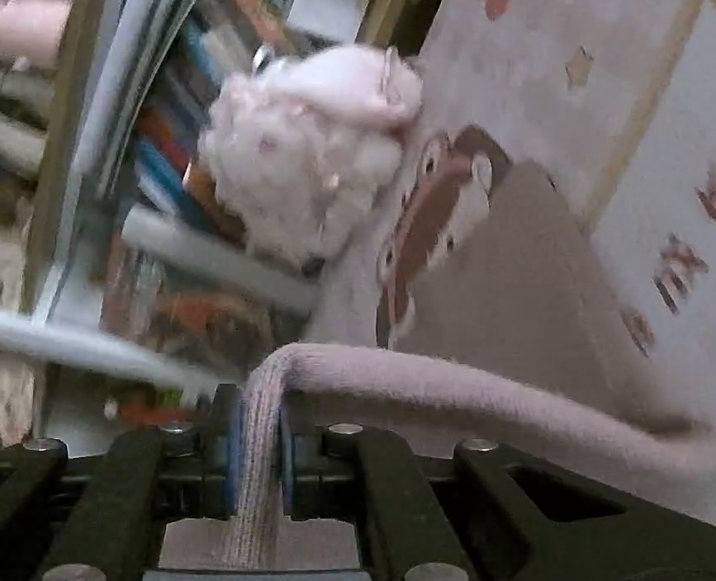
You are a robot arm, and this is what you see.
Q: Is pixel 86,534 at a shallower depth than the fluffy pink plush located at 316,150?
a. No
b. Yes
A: b.
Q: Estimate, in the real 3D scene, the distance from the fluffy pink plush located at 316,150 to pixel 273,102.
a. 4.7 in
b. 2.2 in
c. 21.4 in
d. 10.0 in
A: b.
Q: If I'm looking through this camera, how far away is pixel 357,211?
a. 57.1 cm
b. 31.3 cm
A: a.
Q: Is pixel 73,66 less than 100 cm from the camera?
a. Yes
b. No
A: a.
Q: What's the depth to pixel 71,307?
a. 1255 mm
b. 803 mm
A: b.
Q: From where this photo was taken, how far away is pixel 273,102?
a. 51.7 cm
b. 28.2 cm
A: a.
